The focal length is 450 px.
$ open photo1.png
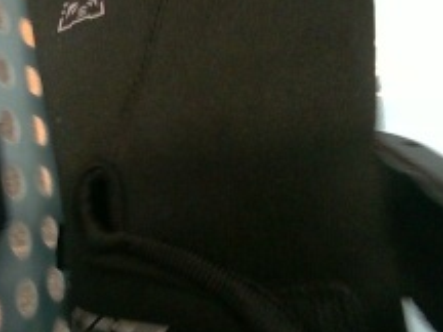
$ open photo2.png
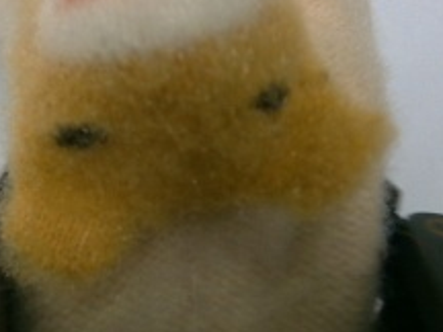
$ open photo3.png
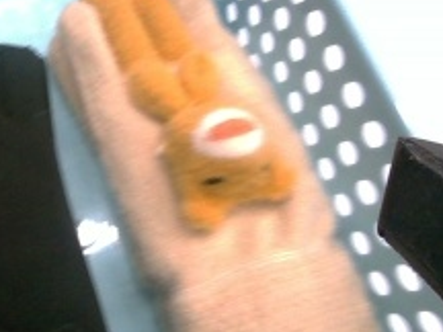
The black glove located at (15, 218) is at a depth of 164 mm.
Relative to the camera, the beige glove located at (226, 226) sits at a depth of 158 mm.
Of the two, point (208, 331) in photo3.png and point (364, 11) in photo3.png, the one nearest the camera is point (208, 331) in photo3.png.
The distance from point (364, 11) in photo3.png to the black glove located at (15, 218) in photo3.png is 220 mm.
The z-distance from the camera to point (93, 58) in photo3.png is 182 mm.
